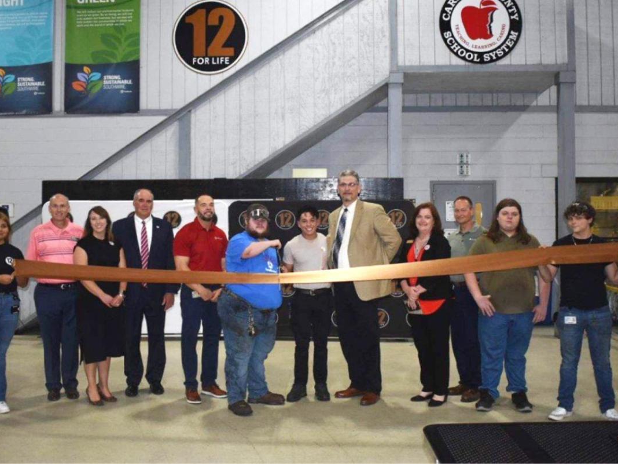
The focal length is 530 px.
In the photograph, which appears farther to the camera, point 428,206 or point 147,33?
point 147,33

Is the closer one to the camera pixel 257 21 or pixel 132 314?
pixel 132 314

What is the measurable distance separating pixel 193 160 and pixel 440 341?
13.4 ft

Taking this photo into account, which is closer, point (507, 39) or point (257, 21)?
point (507, 39)

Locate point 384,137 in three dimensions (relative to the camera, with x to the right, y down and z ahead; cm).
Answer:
(123, -154, 875)

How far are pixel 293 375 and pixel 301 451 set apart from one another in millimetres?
1877

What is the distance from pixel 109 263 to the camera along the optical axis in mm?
4108

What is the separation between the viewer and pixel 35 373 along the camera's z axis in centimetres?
512

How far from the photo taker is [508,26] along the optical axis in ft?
23.6

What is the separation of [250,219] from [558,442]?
264 cm

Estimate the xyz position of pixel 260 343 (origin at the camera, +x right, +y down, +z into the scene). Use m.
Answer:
(-0.37, 0.85, 4.04)

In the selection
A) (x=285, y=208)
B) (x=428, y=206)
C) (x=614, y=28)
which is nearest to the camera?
(x=428, y=206)

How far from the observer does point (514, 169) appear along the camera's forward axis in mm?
8700

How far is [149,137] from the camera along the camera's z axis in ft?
22.4

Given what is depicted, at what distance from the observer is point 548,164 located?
28.6ft

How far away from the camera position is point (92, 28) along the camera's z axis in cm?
889

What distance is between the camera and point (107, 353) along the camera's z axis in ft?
13.6

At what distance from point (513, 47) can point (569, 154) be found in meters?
1.70

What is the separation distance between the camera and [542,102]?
8.70 metres

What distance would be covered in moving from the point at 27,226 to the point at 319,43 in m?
4.51

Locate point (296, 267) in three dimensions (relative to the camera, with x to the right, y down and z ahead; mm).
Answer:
(-100, 283, 4276)

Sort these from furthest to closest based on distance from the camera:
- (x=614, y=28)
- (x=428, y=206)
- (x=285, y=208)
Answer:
(x=614, y=28)
(x=285, y=208)
(x=428, y=206)

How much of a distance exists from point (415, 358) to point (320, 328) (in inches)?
75.3
